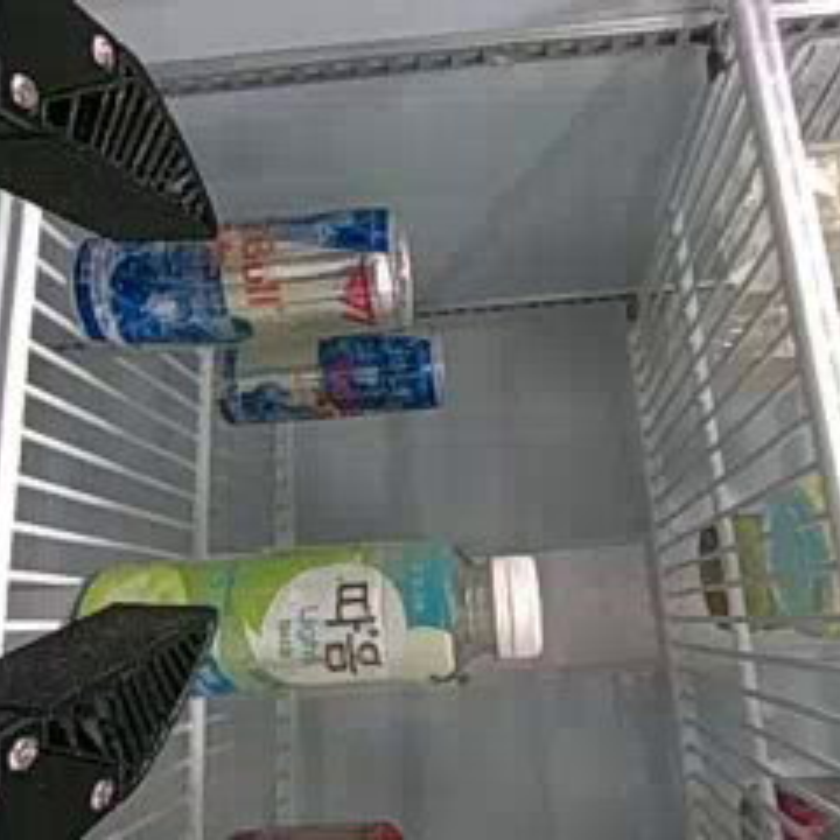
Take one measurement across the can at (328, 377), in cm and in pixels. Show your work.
Real span ≈ 12.9 cm
Edges: (223, 386), (443, 369)
Span in the image = √((443 - 223)² + (386 - 369)²) = 221 px
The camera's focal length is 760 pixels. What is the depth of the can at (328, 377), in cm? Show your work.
Distance from the camera = focal length × real span / span in the image = 760 × 12.9 / 221 = 44.4 cm
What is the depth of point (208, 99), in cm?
34.4
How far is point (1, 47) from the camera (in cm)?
11.8
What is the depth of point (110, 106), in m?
0.14
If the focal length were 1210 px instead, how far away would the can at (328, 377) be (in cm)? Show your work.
Distance from the camera = focal length × real span / span in the image = 1210 × 12.9 / 221 = 70.6 cm
